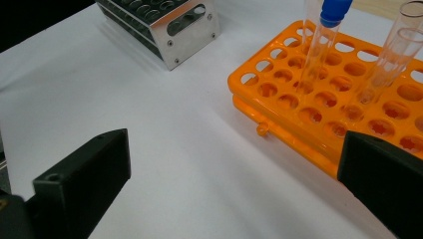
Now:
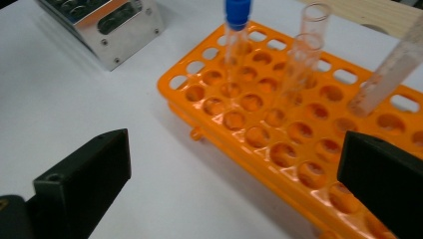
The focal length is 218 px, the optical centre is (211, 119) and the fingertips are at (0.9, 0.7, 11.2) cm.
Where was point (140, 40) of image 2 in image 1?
[198, 43]
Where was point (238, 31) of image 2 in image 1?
[331, 28]
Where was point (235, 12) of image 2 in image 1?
[334, 9]
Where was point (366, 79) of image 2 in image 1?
out of view
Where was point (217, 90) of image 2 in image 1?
[289, 87]
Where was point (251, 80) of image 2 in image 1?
[324, 79]
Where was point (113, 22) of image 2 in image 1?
[178, 25]
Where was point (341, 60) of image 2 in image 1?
[419, 62]
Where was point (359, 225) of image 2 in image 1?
out of view
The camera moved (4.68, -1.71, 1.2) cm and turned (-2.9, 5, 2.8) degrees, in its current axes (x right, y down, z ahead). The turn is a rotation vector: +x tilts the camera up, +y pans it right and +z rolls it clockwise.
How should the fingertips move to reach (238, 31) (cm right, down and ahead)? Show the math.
In image 1: (331, 28)
Lens distortion: small
Corrected for the turn = (331, 28) rotated by (2.9, -5, -2.8) degrees = (305, 14)
Disparity in x = 305 − 238 = 67 px
Pixels from centre = 305 − 211 = 94 px
Depth = (focal length × move right − pixels from centre × move ahead) ÷ disparity = (218 × 4.68 − 94 × 1.2) ÷ 67 = (1020.24 − 112.8) ÷ 67 = 907.44 ÷ 67 = 13.5 cm
Right of the camera = (x − centre x) × depth ÷ focal length = (238 − 211) × 13.5 ÷ 218 = 1.7 cm
Down from the camera = (y − centre y) × depth ÷ focal length = (31 − 119) × 13.5 ÷ 218 = -5.4 cm
From the fingertips = (right, down, depth) − fingertips = (1.7, -5.4, 13.5) − (0.9, 0.7, 11.2) = (0.8, -6.1, 2.3) cm
Between the fingers? no
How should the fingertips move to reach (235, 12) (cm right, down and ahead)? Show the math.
In image 1: (334, 9)
Lens distortion: small
Corrected for the turn = (334, 9) rotated by (2.9, -5, -2.8) degrees = (307, -5)
Disparity in x = 307 − 235 = 72 px
Pixels from centre = 307 − 211 = 96 px
Depth = (focal length × move right − pixels from centre × move ahead) ÷ disparity = (218 × 4.68 − 96 × 1.2) ÷ 72 = (1020.24 − 115.2) ÷ 72 = 905.04 ÷ 72 = 12.6 cm
Right of the camera = (x − centre x) × depth ÷ focal length = (235 − 211) × 12.6 ÷ 218 = 1.4 cm
Down from the camera = (y − centre y) × depth ÷ focal length = (12 − 119) × 12.6 ÷ 218 = -6.2 cm
From the fingertips = (right, down, depth) − fingertips = (1.4, -6.2, 12.6) − (0.9, 0.7, 11.2) = (0.5, -6.9, 1.4) cm
Between the fingers? no
